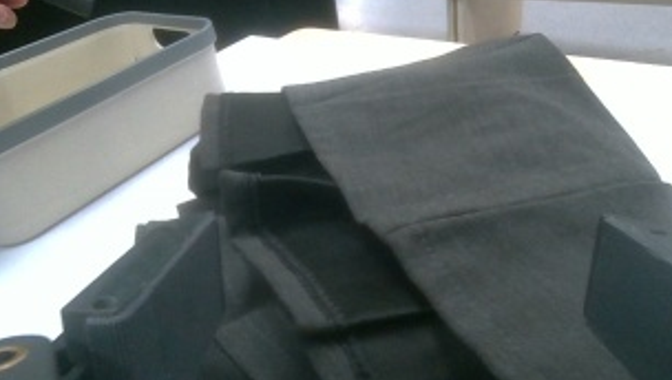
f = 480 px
From the lens, the point at [372, 160] is about 18.6 cm away.
In camera coordinates, the point at [445, 268] has a depth of 13.8 cm.
The range from the camera to the point at [155, 328] is 7.1 cm.
The point at [551, 210] appears at a camera distance of 15.9 cm.
Of the two, the point at [460, 210] and the point at [32, 272], the farther is the point at [32, 272].
